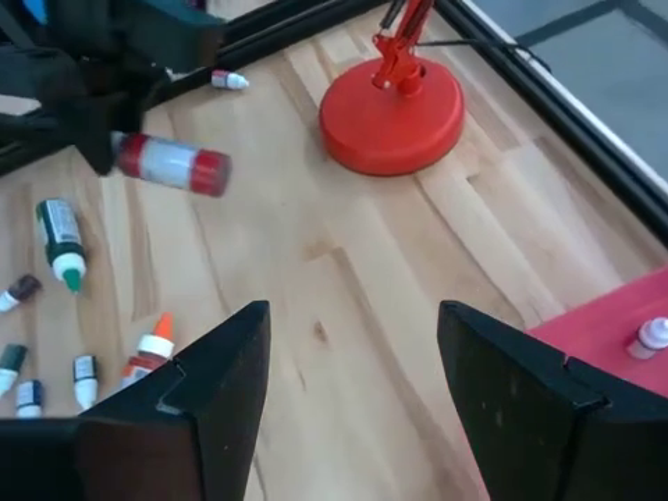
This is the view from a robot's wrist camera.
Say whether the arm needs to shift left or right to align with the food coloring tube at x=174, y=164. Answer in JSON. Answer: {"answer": "left"}
